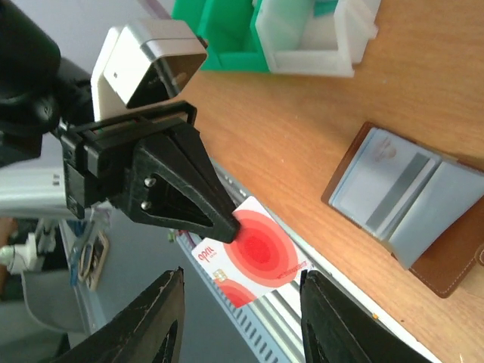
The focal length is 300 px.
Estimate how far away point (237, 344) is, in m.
0.412
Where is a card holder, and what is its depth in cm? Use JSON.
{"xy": [456, 251], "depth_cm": 23.9}
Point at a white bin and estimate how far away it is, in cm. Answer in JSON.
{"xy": [301, 43], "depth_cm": 40.7}
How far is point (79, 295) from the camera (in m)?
0.870
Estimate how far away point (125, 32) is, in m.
0.136
